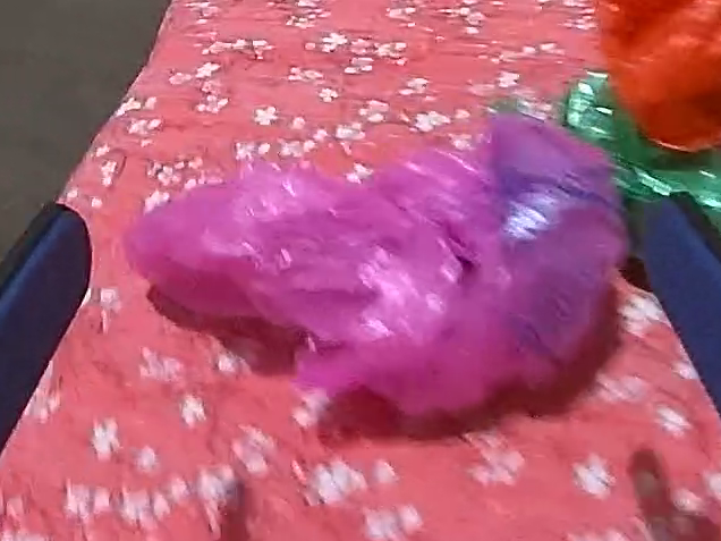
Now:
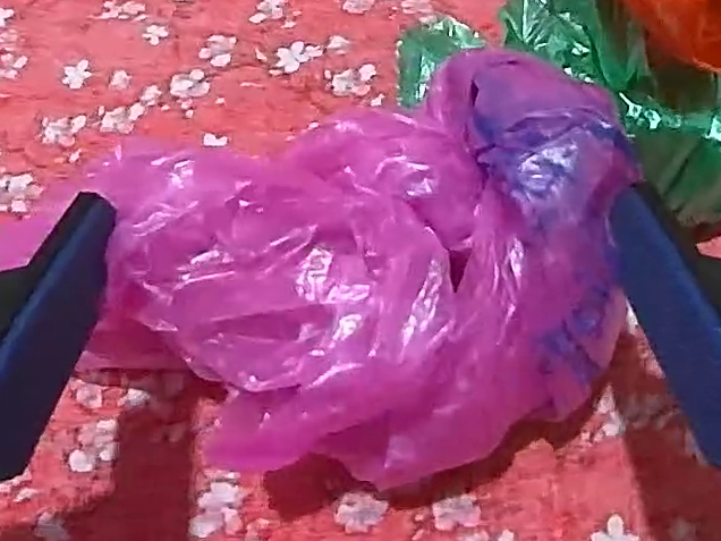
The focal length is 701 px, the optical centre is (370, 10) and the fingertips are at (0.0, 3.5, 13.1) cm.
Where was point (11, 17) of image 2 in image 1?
[217, 70]
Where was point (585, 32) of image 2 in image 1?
[613, 119]
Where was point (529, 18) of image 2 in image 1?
[579, 108]
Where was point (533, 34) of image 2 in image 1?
[582, 120]
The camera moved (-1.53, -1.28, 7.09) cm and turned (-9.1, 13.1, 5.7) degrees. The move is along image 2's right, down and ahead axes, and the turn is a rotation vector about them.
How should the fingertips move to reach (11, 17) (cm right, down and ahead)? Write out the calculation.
Same point in image 1: (217, 70)
Lens distortion: noticeable, but triangulation still works here
Without the rotation = (217, 70) rotated by (9.1, -13.1, -5.7) degrees = (39, -17)
Parallax in y = -17 - 17 = -34 px
Pixels from centre = -17 - 10 = -27 px
Depth = (focal length · move down - pixels from centre · move ahead) / parallax = (701 · (-1.28) - (-27) · 7.09) / (-34) = (-897.28 - (-191.43)) / (-34) = -705.85 / (-34) = 20.8 cm
Right of the camera ≈ -11.7 cm
Down from the camera ≈ 0.2 cm
From the fingertips = (right, down, depth) - fingertips = (-11.7, 0.2, 20.8) - (0.0, 3.5, 13.1) = (-11.7, -3.3, 7.7) cm
Would closing now pinch that exact spot? no
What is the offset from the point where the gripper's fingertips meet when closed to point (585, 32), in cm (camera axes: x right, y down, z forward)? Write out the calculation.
Same point in image 1: (613, 119)
Lens distortion: too large to triangulate
Estimated depth ≈ 14.6 cm
Right of the camera = (x - centre x) · depth / focal length = (585 - 370) · 14.6 / 701 = 4.5 cm
Down from the camera = (y - centre y) · depth / focal length = (32 - 10) · 14.6 / 701 = 0.5 cm
From the fingertips = (right, down, depth) - fingertips = (4.5, 0.5, 14.6) - (0.0, 3.5, 13.1) = (4.5, -3.0, 1.5) cm
Would closing now pinch that exact spot? no
